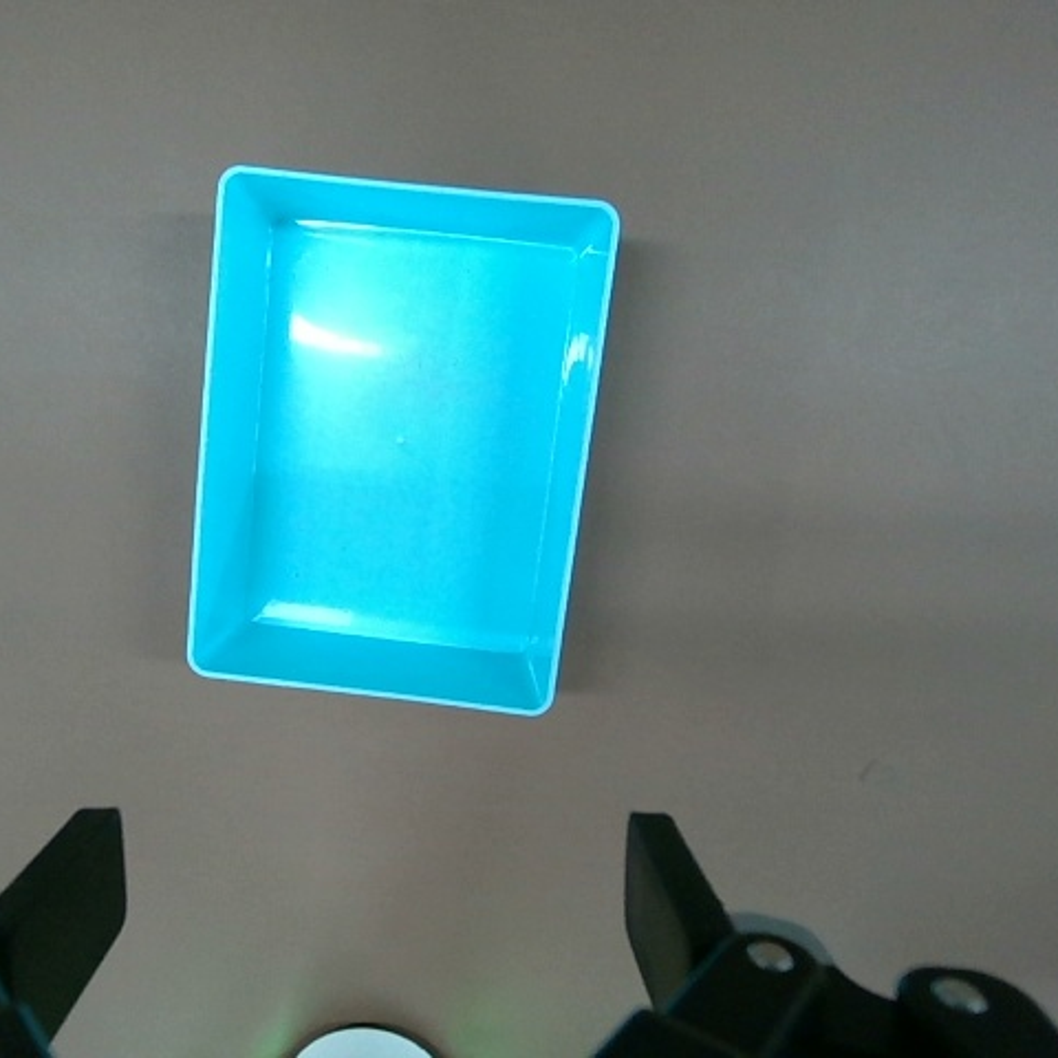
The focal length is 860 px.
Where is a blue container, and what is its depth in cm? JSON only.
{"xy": [404, 353], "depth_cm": 62.0}
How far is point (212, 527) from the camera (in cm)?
56.8
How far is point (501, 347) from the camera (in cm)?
61.6
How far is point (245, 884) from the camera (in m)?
0.70
